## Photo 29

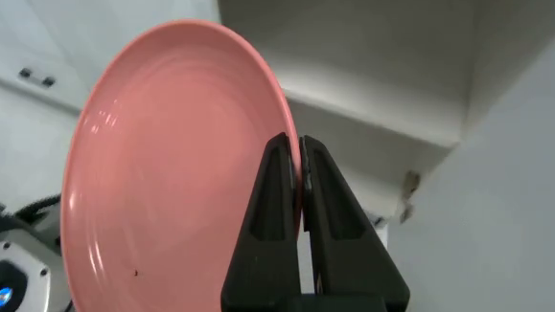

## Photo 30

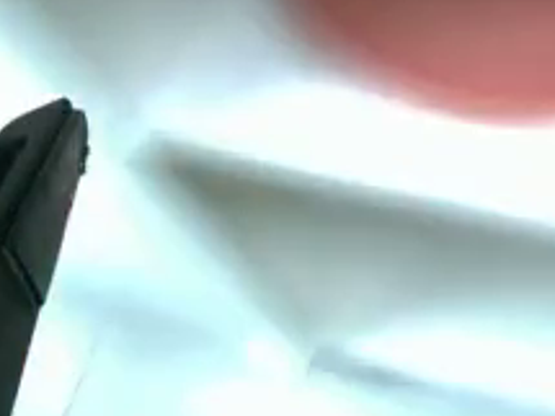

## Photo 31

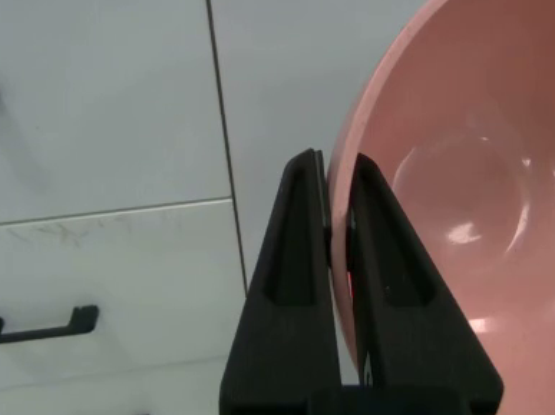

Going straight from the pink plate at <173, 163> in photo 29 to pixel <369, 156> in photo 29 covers 26 inches.
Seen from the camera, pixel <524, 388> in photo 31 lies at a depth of 6 inches.
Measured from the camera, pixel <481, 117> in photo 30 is 10 inches away.
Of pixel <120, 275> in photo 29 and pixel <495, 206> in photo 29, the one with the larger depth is pixel <495, 206> in photo 29.
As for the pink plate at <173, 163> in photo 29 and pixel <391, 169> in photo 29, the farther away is pixel <391, 169> in photo 29.
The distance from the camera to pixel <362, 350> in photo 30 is 21 inches.
